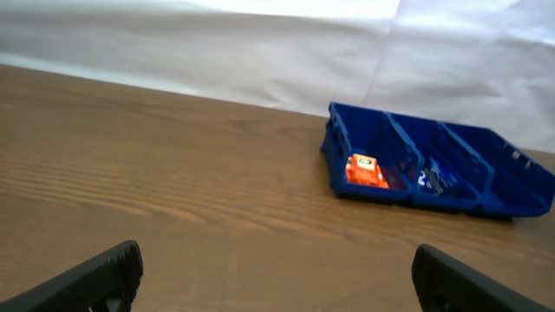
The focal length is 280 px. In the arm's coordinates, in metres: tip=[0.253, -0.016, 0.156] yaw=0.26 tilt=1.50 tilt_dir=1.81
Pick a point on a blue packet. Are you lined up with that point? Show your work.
Blue packet: pixel (438, 182)
Spot straight below the gripper: below the picture
Offset right in the picture ≈ 0.249 m
Offset up in the picture ≈ 0.276 m
Picture right, in the arm's axes = (cos(yaw), sin(yaw)) = (cos(0.26), sin(0.26)) = (0.966, 0.257)
Picture up, in the arm's axes = (-sin(yaw), cos(yaw)) = (-0.257, 0.966)
Move = offset right × picture right + offset up × picture up = 0.249 × (0.966, 0.257) + 0.276 × (-0.257, 0.966) = (0.170, 0.331) m
New position = tip + move = (0.253, -0.016) + (0.170, 0.331) = (0.423, 0.315) m
Distance to move = √(0.170² + 0.331²) = 0.372 m
Lined up (within 0.02 m)? 0.372 ≥ 0.02, so no
